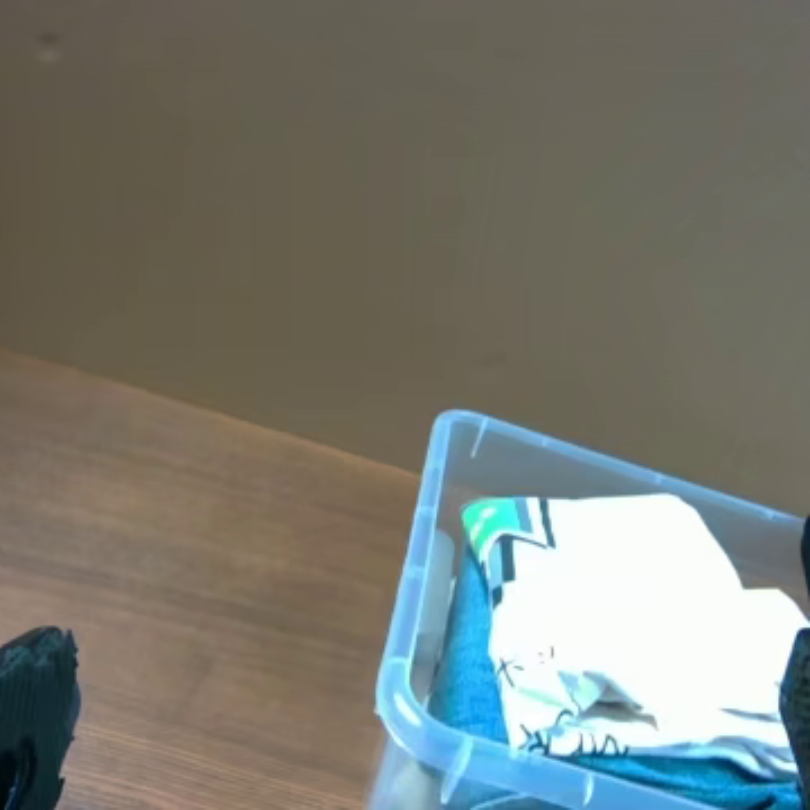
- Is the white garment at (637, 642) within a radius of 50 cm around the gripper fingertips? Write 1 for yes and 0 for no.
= 1
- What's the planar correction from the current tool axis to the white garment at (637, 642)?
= 8.2 cm right, 14.2 cm down
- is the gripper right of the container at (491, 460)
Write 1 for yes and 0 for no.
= 0
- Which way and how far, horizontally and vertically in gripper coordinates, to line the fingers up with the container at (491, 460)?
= 3.6 cm right, 17.3 cm down
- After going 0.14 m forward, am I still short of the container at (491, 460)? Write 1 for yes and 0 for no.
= 1
